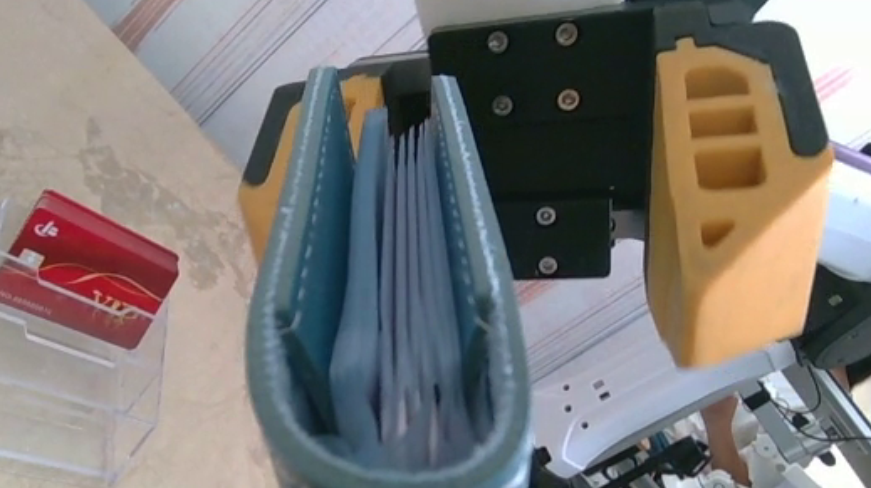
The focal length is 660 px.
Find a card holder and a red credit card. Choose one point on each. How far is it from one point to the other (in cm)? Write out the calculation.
Card holder: pixel (388, 373), depth ≈ 5.9 cm
Red credit card: pixel (83, 255), depth ≈ 35.4 cm
Offset in the image plane ≈ 17.9 cm
Depth offset = 35.4 − 5.9 = 29.5 cm
Distance = √(offset in the image plane² + depth offset²) = √(17.9² + 29.5²) = 34.5 cm
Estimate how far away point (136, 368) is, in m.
0.43
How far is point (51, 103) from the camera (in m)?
0.52
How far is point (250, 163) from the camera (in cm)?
13.7
